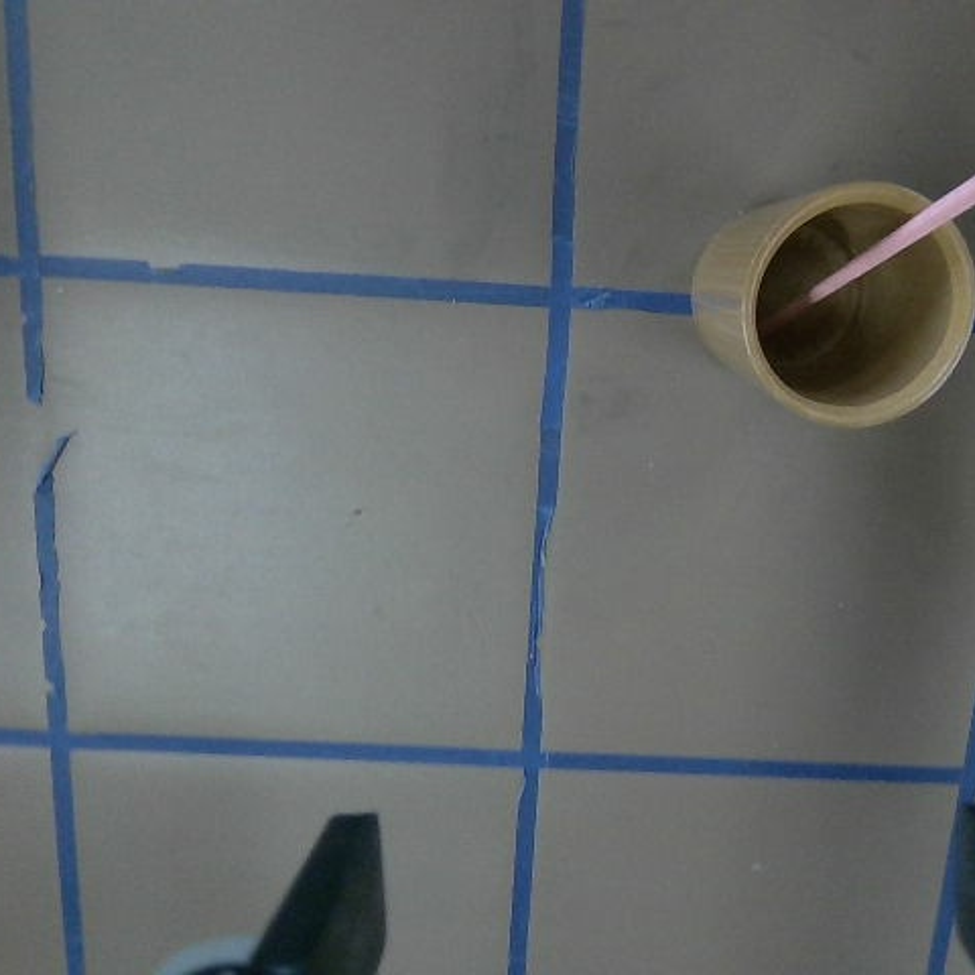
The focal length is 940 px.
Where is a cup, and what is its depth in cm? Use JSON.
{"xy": [866, 354], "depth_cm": 40.1}
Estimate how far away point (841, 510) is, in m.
0.47
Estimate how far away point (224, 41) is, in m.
0.41
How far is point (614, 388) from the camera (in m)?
0.46
